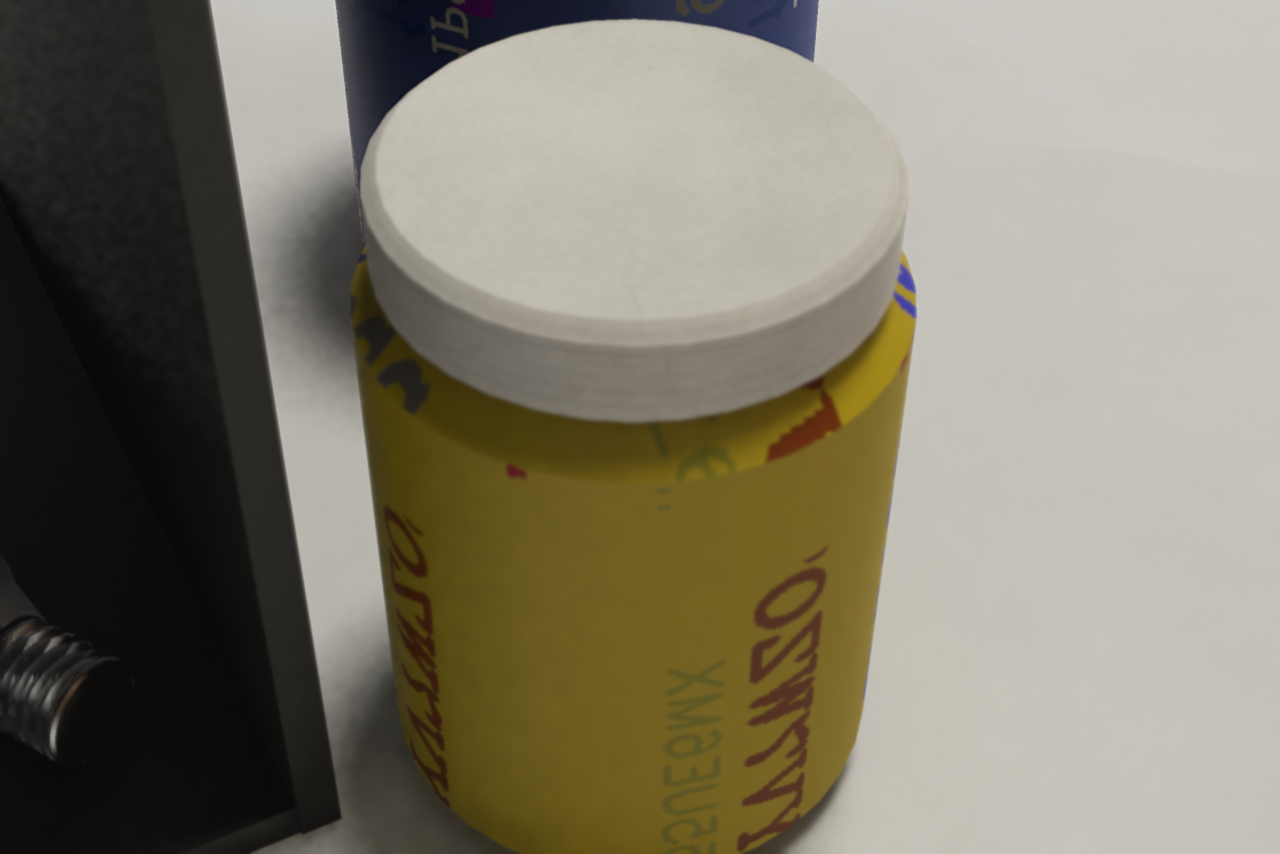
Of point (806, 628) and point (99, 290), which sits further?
point (99, 290)

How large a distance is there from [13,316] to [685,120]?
174 mm

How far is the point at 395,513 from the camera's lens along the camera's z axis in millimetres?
247

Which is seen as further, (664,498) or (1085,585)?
(1085,585)

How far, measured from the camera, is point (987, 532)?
0.33 metres

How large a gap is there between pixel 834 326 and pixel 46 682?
0.412 ft

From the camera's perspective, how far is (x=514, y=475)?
0.22 m

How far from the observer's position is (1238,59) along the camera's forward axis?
1.450ft

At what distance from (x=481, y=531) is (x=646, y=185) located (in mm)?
46

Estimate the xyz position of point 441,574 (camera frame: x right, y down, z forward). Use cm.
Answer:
(-2.5, 1.9, 24.4)

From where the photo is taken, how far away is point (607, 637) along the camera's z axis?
23.9 centimetres

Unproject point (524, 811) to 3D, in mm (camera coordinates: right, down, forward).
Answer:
(-16, 53, 268)

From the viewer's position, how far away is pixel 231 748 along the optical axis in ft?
0.95

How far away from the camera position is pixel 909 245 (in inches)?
15.35

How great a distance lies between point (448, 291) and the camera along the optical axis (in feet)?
0.71

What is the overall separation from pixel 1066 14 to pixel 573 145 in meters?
0.25

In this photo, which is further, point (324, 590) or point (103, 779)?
point (324, 590)
